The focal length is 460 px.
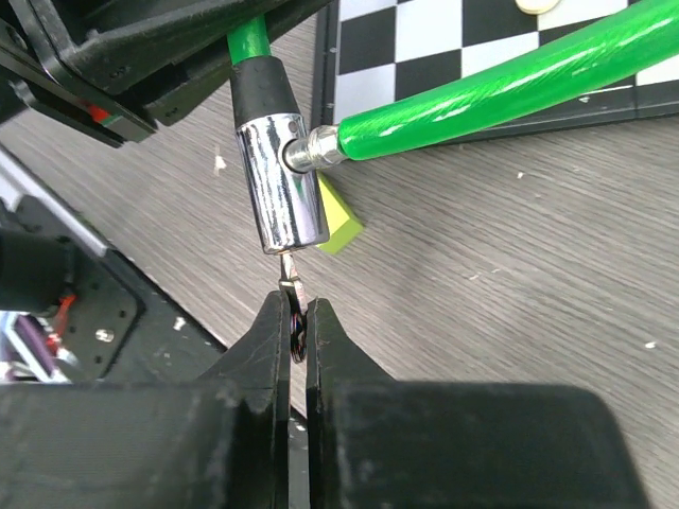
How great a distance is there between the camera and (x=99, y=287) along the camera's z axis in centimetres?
34.1

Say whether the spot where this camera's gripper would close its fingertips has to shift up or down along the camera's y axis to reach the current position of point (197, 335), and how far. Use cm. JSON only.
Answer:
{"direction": "down", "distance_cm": 3.7}

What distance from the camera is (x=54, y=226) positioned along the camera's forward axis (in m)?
0.38

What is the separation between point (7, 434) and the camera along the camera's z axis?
3.0cm

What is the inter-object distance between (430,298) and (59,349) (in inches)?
11.58

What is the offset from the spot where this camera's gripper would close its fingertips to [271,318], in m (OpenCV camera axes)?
(-0.005, -0.001, -0.031)

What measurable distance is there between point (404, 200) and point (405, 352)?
83 millimetres

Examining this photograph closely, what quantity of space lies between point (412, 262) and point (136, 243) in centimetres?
21.7

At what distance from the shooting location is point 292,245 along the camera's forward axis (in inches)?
5.09

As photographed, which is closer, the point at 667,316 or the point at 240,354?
the point at 240,354

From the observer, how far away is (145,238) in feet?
1.12

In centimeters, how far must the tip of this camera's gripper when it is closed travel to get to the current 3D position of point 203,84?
8.3

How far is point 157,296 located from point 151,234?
49 mm

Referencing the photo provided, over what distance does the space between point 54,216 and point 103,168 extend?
0.06 meters

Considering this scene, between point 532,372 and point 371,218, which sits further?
point 371,218

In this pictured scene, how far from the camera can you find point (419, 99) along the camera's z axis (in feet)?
0.32

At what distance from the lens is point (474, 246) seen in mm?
240

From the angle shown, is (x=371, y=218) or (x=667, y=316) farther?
(x=371, y=218)

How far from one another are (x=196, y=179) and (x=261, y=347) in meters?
0.26

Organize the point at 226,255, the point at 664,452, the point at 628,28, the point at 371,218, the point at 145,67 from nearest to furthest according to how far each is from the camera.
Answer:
the point at 628,28, the point at 145,67, the point at 664,452, the point at 371,218, the point at 226,255

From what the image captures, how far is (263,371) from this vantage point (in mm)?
84

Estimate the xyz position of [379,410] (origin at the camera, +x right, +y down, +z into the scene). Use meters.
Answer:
(0.003, 0.011, 0.033)

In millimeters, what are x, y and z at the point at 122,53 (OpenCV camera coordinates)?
(-58, -53, 118)

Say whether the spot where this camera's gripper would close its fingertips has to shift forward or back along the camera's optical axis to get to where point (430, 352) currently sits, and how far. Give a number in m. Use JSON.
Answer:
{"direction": "forward", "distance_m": 0.091}

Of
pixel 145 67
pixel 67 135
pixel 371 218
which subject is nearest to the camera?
pixel 145 67

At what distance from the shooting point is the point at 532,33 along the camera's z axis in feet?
0.73

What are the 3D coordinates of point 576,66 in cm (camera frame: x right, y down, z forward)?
(4.2, -3.3, 8.3)
